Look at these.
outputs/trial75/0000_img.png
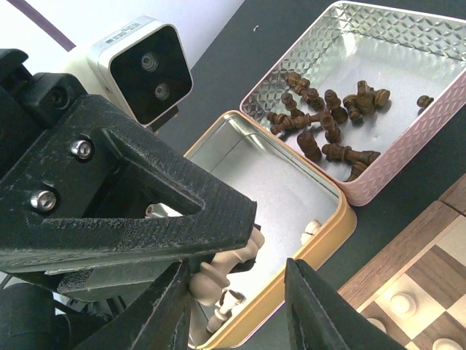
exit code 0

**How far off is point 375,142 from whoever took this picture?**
0.279 meters

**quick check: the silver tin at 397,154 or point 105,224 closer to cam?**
point 105,224

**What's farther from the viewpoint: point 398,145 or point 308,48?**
point 308,48

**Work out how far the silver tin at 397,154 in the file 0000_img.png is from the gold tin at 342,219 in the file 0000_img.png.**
0.072 meters

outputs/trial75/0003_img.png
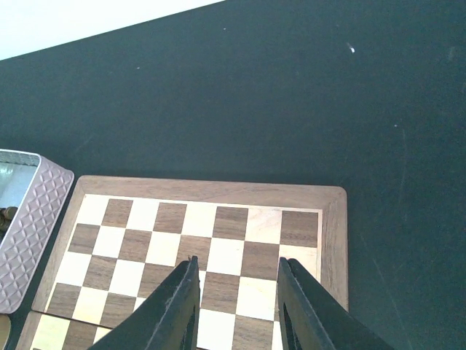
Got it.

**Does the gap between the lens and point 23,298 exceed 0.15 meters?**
yep

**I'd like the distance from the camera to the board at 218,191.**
0.275 meters

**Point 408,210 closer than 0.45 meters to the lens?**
yep

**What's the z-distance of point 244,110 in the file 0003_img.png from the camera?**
0.335 meters

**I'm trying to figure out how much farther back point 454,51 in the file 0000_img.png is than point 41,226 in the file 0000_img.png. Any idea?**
0.181 meters

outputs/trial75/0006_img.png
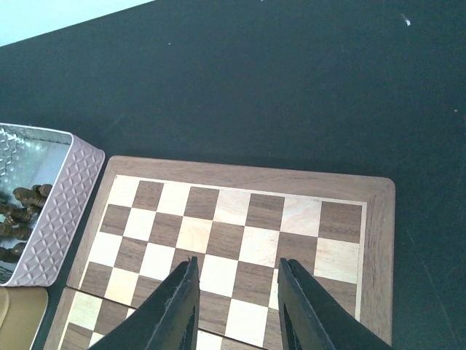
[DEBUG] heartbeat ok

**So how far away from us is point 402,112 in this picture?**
0.262 meters

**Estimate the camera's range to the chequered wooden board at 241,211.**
0.252 meters

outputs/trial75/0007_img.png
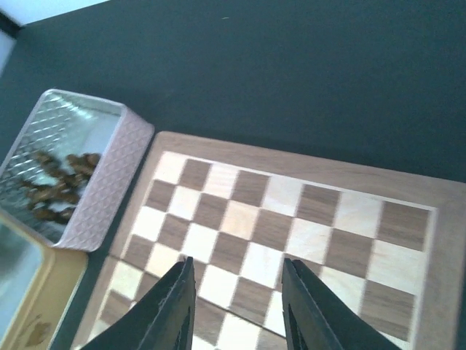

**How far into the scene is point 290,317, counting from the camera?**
0.084 meters

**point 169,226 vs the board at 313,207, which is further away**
point 169,226

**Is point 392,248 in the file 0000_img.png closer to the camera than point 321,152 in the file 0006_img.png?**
yep

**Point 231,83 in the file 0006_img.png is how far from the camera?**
0.336 meters

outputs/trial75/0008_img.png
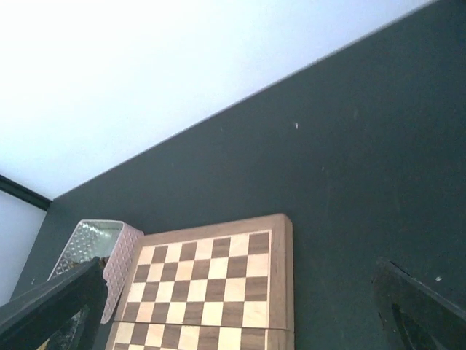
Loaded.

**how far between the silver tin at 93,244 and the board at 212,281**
0.372 meters

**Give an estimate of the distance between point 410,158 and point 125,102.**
0.588 meters

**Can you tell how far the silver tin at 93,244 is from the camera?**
0.635 meters

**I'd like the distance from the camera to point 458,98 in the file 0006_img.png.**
0.251 meters

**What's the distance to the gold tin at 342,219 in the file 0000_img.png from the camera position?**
0.220 meters

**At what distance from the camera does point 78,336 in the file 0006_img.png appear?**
0.260 meters

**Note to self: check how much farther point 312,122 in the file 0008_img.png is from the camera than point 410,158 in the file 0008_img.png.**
0.123 meters

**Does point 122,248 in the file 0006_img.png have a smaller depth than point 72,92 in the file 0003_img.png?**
yep

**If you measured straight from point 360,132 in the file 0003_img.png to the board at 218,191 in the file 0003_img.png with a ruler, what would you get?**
0.157 meters

